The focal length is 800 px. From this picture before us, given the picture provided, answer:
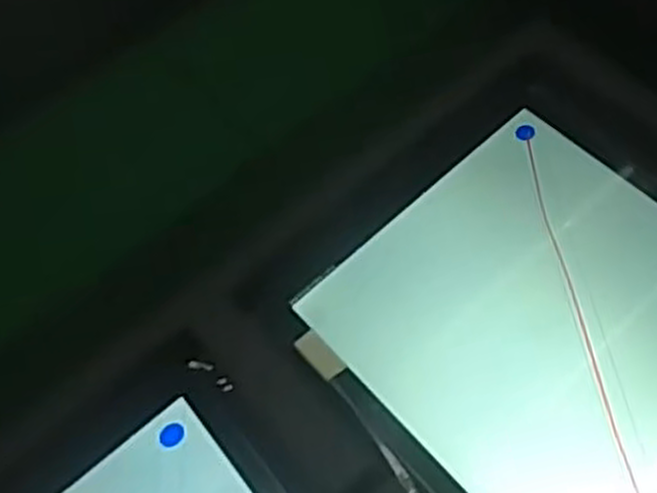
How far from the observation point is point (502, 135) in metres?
0.38

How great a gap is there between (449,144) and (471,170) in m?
0.02

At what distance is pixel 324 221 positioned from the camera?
1.260 ft

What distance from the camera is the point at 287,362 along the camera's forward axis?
354mm

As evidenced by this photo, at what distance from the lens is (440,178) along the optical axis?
382 millimetres

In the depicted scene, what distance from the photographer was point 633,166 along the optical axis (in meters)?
0.35

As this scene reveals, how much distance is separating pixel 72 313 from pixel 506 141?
21.9 centimetres

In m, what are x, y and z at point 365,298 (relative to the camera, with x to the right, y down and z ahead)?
(0.019, 0.022, 0.368)

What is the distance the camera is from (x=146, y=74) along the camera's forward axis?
20.49 inches

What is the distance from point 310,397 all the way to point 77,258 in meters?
0.16

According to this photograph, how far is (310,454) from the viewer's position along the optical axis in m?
0.34

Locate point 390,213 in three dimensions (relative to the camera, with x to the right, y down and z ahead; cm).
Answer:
(3.1, -1.6, 37.9)

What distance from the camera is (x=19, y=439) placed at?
1.273ft

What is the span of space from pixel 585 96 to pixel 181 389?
22.1cm

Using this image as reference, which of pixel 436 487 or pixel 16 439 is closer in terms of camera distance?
pixel 436 487

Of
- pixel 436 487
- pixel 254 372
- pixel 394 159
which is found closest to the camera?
pixel 436 487

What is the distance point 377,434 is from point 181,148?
0.669 ft

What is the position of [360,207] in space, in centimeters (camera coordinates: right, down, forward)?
(1.7, -1.9, 38.4)

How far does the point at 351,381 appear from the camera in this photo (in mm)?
345

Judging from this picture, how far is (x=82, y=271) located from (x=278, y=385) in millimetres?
135

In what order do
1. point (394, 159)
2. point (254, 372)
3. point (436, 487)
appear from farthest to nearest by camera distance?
point (394, 159) > point (254, 372) > point (436, 487)

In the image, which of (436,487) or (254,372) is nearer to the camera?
(436,487)
